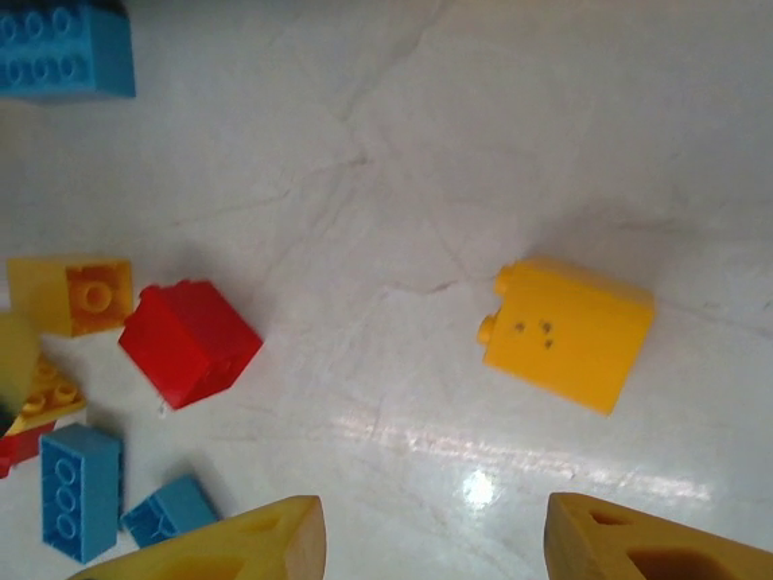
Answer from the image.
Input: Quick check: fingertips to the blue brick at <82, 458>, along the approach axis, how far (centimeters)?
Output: 12.7 cm or so.
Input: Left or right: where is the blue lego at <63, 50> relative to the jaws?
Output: Left, that's it.
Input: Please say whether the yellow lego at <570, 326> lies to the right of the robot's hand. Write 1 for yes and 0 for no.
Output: 1
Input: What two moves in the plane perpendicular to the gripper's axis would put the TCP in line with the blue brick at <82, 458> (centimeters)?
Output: Move 16.4 cm to the left and 9.4 cm down.
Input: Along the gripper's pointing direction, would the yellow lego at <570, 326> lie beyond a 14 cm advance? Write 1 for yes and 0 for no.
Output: 0
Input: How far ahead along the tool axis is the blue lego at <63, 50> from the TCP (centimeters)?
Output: About 17.1 cm along the axis.
